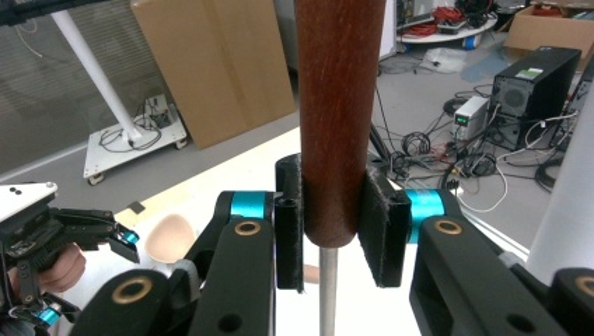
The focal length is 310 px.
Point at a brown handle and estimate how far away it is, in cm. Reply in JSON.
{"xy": [339, 24], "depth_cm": 6.7}
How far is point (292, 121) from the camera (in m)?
2.085
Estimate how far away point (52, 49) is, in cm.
204.7
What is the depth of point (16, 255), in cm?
29.0
